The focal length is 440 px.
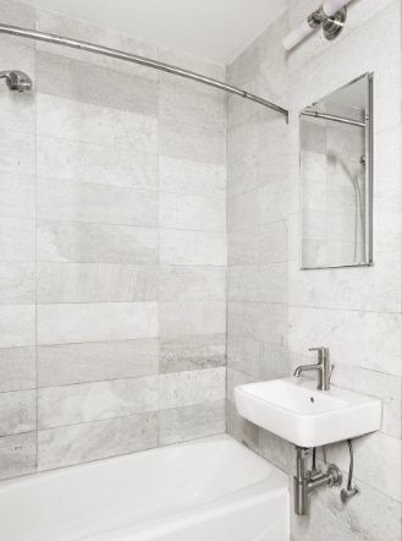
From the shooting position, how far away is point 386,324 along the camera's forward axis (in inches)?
55.2

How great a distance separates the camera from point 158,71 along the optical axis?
98.8 inches

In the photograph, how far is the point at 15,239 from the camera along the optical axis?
7.01 ft

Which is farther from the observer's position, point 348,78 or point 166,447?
point 166,447

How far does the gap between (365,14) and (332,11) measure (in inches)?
4.7

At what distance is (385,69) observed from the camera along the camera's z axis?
1468 millimetres

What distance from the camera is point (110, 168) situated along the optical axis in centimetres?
234

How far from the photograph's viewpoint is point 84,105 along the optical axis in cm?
231

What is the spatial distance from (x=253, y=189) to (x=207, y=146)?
44 cm

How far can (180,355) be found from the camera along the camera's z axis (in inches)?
96.6

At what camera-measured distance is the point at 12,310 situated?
2.11 meters

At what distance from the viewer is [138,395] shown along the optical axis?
7.65 feet

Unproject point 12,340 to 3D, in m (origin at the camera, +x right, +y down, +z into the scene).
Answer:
(-0.85, 0.34, 2.10)

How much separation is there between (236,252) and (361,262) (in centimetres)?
103

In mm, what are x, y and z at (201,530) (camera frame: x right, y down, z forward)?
(2, 1042, 1665)

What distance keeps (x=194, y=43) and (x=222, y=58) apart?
0.68 ft

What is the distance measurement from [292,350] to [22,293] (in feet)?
4.18

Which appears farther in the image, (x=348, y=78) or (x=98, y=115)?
(x=98, y=115)

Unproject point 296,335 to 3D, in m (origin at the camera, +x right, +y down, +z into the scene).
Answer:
(0.43, 0.30, 1.89)

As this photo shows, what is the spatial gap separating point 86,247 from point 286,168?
1056mm

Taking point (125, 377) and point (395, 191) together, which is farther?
point (125, 377)

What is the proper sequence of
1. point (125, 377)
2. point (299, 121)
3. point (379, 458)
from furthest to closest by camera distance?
point (125, 377)
point (299, 121)
point (379, 458)

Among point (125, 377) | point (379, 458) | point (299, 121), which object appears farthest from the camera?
point (125, 377)
